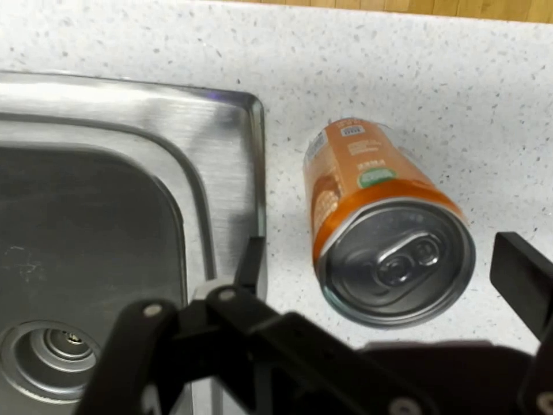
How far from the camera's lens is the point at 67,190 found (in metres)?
0.384

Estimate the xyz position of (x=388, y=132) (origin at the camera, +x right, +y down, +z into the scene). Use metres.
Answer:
(0.062, -0.041, 0.227)

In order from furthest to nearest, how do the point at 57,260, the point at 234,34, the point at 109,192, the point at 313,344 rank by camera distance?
1. the point at 57,260
2. the point at 109,192
3. the point at 234,34
4. the point at 313,344

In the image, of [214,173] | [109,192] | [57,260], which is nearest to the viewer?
[214,173]

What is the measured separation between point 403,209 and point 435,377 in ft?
0.209

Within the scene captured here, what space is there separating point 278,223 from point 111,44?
0.428 feet

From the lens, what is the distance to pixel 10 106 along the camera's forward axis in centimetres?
22.5

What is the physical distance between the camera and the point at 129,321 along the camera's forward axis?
0.105m

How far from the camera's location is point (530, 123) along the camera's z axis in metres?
0.227

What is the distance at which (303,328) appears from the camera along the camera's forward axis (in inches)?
3.64

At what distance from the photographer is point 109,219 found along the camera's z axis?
0.395 meters

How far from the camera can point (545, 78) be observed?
216 mm

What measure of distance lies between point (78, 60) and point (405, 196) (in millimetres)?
178

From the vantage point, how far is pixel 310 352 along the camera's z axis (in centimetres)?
8.4

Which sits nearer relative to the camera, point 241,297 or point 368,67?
point 241,297

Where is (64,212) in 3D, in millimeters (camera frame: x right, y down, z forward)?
(-192, 4, 394)

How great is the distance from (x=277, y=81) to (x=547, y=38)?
14.1cm

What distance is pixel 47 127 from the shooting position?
0.764ft

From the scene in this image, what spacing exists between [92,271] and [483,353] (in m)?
0.402

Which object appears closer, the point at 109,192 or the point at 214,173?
the point at 214,173

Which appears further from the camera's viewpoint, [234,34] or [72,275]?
[72,275]

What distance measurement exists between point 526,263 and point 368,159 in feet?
0.215

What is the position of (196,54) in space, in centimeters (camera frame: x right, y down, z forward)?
(-4.1, -7.8, 21.5)
